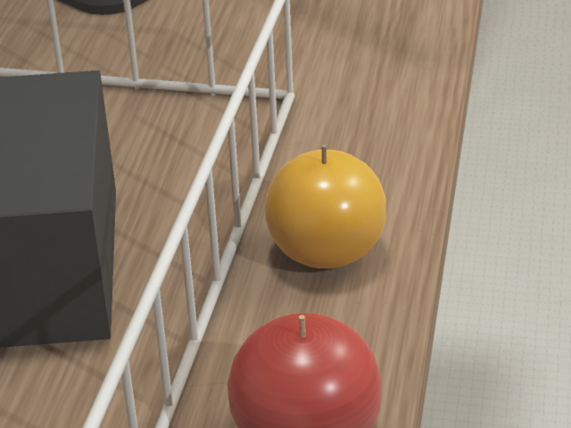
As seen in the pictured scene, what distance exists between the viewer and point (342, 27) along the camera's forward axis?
92.6cm

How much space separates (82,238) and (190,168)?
16.1 centimetres

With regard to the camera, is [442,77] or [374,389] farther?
[442,77]

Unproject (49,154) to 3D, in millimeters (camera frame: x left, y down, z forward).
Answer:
(112, -28, 677)

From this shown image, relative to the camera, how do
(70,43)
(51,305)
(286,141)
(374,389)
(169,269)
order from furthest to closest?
(70,43)
(286,141)
(169,269)
(51,305)
(374,389)

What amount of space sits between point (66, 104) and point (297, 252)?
0.138 m

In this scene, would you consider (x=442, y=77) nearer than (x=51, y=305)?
No

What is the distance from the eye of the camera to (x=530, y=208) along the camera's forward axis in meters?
1.904

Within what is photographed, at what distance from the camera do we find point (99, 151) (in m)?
0.701

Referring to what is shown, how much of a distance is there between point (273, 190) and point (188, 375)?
105 millimetres

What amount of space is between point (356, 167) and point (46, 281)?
6.36 inches

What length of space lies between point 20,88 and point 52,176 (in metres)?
0.084

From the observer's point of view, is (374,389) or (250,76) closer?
(374,389)

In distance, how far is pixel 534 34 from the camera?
2278 mm

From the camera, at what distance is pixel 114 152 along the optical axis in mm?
818

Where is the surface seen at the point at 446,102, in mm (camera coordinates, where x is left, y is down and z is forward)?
(-96, -66, 847)

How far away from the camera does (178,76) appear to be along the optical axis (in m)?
0.884

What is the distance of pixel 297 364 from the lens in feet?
1.908

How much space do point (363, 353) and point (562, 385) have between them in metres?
1.079

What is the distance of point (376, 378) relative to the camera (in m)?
0.598

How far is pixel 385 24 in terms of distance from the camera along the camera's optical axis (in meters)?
0.927

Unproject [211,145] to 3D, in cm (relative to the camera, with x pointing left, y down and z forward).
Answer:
(3.6, -3.3, 67.7)

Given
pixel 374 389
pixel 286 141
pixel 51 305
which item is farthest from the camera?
pixel 286 141
